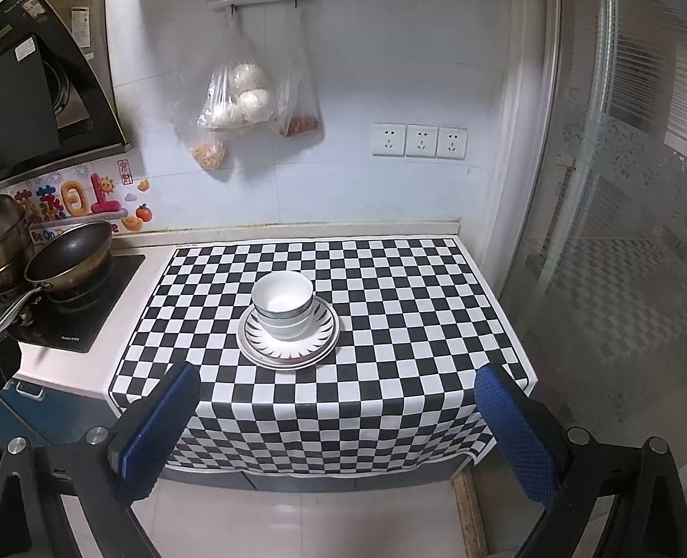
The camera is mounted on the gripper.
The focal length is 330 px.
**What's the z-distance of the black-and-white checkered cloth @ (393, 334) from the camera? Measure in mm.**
632 millimeters

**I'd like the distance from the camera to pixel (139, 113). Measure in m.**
0.703 meters

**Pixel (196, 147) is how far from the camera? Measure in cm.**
78.0 centimeters

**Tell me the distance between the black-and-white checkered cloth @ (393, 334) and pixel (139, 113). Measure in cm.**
86.5 centimeters

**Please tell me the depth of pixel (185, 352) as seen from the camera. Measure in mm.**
590 millimeters

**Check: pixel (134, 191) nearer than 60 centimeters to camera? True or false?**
False

